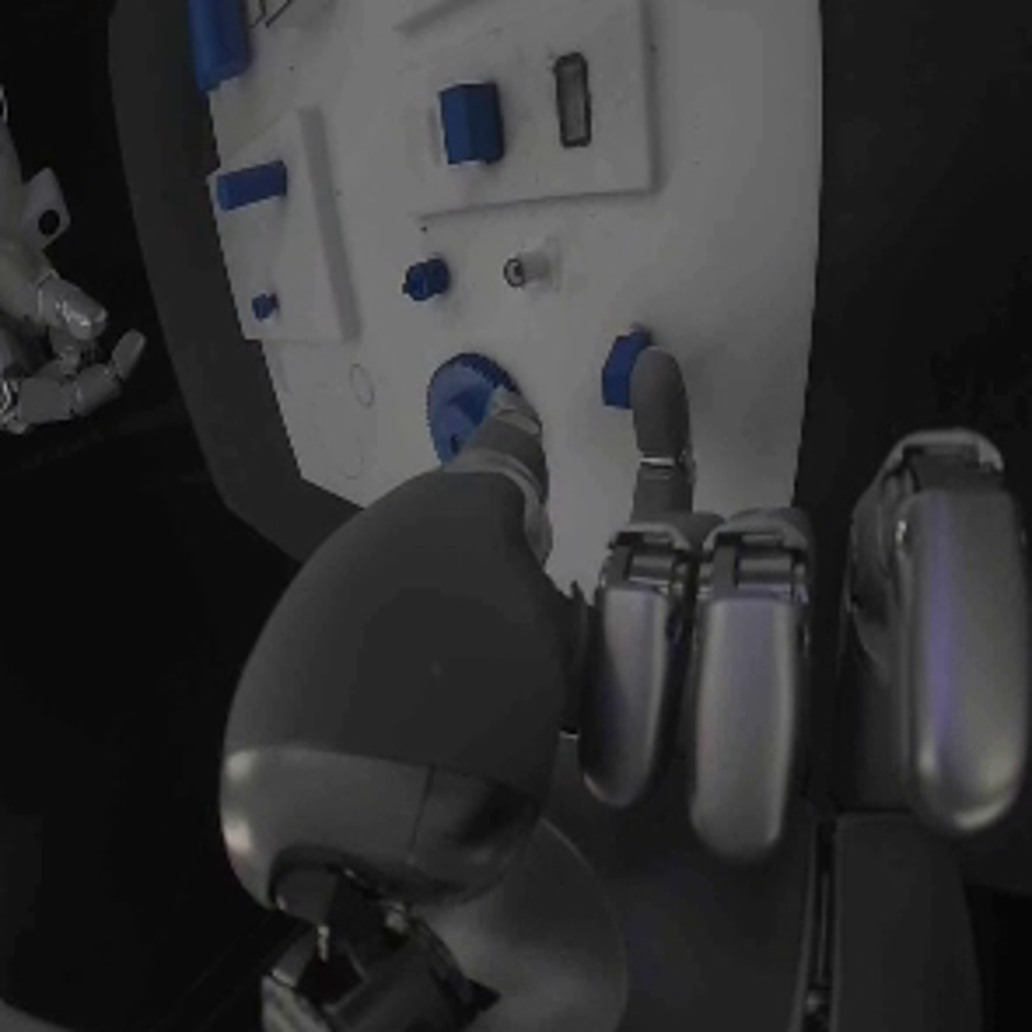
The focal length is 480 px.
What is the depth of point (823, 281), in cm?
13.4
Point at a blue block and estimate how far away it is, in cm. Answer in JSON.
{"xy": [470, 113], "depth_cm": 14.5}
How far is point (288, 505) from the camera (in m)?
0.454
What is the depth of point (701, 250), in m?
0.147
